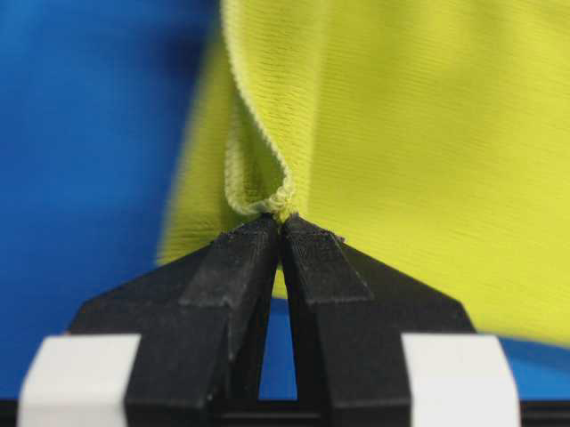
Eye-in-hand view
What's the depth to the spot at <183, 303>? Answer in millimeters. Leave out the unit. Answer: 92
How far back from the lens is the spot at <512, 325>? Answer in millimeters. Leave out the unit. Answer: 157
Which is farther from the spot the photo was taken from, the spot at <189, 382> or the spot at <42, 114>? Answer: spot at <42, 114>
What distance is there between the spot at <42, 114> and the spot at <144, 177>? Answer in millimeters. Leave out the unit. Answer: 43
